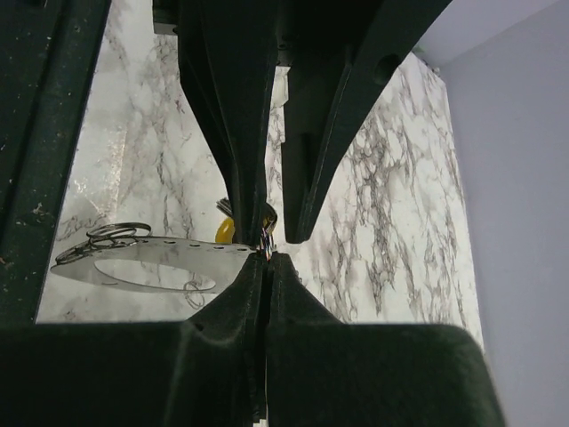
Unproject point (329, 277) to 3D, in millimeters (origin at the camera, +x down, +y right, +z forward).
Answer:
(73, 50, 418)

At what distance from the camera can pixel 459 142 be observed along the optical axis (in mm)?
784

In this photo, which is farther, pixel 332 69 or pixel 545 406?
pixel 545 406

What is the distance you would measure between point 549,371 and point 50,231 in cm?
73.5

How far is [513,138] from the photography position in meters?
0.696

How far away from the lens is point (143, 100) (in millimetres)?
315

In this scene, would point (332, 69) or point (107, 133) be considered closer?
point (332, 69)

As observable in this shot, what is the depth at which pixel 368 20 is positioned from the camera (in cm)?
9.0

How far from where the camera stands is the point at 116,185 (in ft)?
0.931

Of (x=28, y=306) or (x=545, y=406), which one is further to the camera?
(x=545, y=406)

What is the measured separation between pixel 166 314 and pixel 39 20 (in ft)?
0.840

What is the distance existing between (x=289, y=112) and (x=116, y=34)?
25.9 cm

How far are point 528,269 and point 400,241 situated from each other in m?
0.286

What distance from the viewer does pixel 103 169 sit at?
279mm

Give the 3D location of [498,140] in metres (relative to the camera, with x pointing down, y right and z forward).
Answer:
(-0.156, 0.439, 0.718)

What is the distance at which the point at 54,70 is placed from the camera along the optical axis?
282 millimetres

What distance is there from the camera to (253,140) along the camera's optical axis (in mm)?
111

